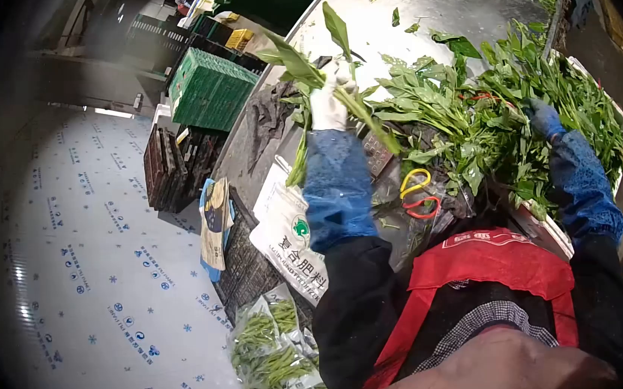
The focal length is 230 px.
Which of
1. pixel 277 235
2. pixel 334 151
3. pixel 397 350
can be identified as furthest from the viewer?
pixel 277 235

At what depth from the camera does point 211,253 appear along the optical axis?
1301 mm

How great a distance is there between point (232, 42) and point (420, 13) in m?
3.351

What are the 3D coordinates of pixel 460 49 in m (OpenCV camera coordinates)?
(0.491, -0.486, 0.531)

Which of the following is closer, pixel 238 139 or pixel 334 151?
pixel 334 151

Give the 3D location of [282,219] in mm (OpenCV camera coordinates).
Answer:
(-124, 107, 986)

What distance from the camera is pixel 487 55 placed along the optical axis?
47.4 cm

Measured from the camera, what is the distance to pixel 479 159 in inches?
18.90

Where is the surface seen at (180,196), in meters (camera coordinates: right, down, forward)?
(-1.066, 0.016, 1.662)

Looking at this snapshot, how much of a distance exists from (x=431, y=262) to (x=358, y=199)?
0.553 feet

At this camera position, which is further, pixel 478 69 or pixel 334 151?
pixel 478 69

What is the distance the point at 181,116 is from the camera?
1.247 m

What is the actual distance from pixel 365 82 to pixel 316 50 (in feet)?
1.139

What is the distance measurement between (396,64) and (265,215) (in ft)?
2.735

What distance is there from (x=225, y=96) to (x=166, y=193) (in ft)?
2.783

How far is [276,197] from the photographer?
1014mm

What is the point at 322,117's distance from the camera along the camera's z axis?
408mm

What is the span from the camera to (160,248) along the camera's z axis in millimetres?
1397

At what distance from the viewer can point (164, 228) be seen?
156.6 centimetres

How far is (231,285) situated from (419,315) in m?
1.179

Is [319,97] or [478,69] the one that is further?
[478,69]

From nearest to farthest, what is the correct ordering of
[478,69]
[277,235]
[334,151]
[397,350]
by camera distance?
[397,350], [334,151], [478,69], [277,235]

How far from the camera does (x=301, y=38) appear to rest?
0.982 metres
